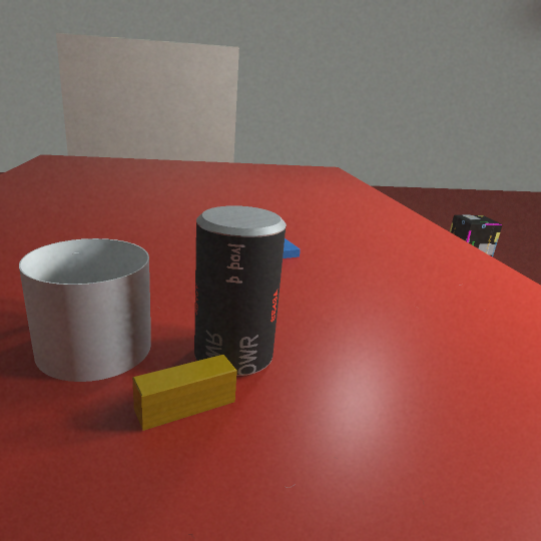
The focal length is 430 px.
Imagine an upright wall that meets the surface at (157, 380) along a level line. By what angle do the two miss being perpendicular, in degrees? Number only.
0
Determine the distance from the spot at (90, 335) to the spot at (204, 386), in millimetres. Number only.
91
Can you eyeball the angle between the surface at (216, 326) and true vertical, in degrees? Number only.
0
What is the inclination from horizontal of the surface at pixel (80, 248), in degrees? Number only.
90
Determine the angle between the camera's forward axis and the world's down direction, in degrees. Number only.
67
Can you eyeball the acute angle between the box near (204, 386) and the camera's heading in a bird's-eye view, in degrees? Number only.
57
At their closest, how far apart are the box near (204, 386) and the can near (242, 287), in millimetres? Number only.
8
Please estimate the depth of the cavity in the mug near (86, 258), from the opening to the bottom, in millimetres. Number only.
78
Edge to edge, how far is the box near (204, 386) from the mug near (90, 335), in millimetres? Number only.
44
